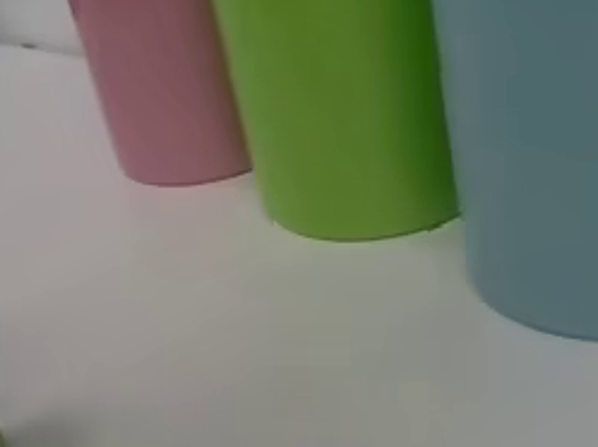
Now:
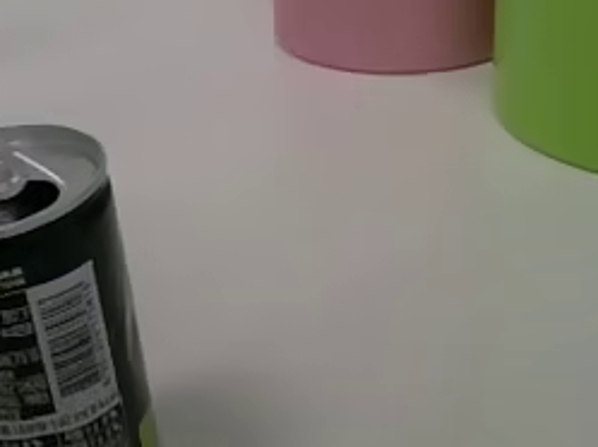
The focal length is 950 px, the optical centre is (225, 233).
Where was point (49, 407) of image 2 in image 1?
out of view
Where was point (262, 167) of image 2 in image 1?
[98, 268]
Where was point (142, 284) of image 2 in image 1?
[10, 361]
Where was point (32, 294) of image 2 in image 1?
out of view
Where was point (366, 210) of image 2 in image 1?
[163, 289]
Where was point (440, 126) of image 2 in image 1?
[224, 220]
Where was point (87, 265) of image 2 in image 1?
out of view
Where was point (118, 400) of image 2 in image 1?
out of view
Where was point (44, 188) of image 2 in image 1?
out of view
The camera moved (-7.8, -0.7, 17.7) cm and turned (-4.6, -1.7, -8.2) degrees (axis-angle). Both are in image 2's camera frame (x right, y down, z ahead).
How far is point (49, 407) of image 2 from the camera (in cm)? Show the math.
Same point in image 1: out of view, so can't triangulate
Depth by eye ≈ 21.5 cm
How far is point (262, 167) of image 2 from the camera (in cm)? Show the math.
Same point in image 1: (98, 268)
Lens distortion: small
With the camera's turn undone = (98, 268) rotated by (4.6, 1.7, 8.2) degrees = (128, 176)
Disparity in x = 128 - 262 = -134 px
Pixels from centre = 128 - 225 = -97 px
Depth = (focal length × move right - pixels from centre × move ahead) / disparity = (950 × (-7.8) - (-97) × 17.7) / (-134) = (-7410 - (-1716.9)) / (-134) = -5693.1 / (-134) = 42.5 cm
